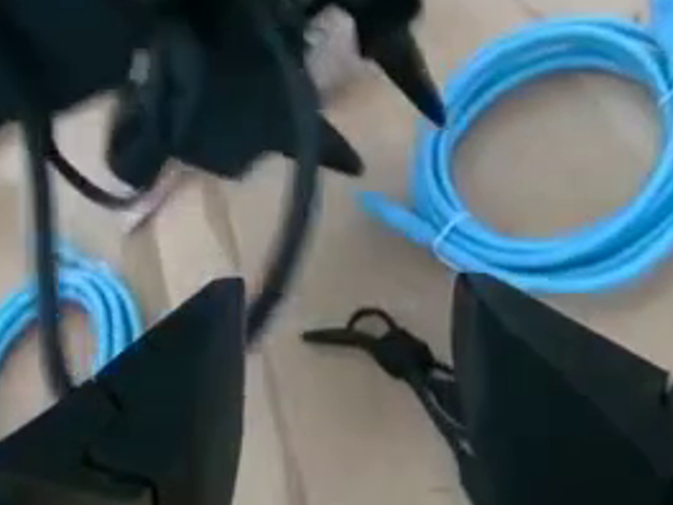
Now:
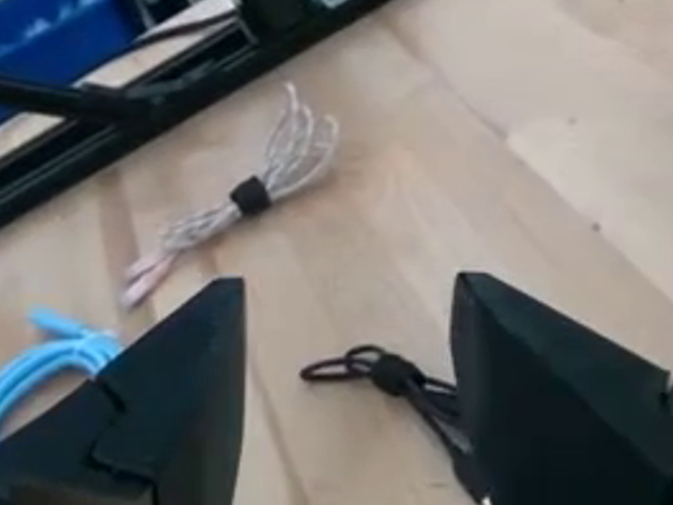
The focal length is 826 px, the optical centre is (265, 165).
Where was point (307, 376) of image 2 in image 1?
[308, 338]
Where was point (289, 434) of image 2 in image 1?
[288, 407]
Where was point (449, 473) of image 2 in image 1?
[453, 468]
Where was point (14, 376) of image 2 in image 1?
[15, 308]
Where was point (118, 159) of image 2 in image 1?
hidden
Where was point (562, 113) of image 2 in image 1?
[625, 7]
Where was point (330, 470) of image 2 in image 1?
[326, 454]
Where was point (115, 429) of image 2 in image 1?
on the gripper
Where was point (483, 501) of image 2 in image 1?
out of view
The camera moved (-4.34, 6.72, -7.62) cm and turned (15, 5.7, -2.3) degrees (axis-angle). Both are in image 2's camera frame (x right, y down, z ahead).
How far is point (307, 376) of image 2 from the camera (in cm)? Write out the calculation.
In image 1: (308, 338)
Lens distortion: small
Without the rotation = (308, 338) rotated by (-15, -5.7, 2.3) degrees = (213, 583)
Parallax in y = 583 − 376 = 207 px
Pixels from centre = 583 − 165 = 418 px
Depth = (focal length × move down − pixels from centre × move ahead) ÷ parallax = (826 × 6.72 − 418 × (-7.62)) ÷ 207 = (5550.72 − (-3185.16)) ÷ 207 = 8735.88 ÷ 207 = 42.2 cm
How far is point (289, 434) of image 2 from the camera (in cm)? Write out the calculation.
In image 1: (288, 407)
Lens distortion: small
Without the rotation = (288, 407) rotated by (-15, -5.7, 2.3) degrees = (187, 668)
Parallax in y = 668 − 434 = 234 px
Pixels from centre = 668 − 165 = 503 px
Depth = (focal length × move down − pixels from centre × move ahead) ÷ parallax = (826 × 6.72 − 503 × (-7.62)) ÷ 234 = (5550.72 − (-3832.86)) ÷ 234 = 9383.58 ÷ 234 = 40.1 cm
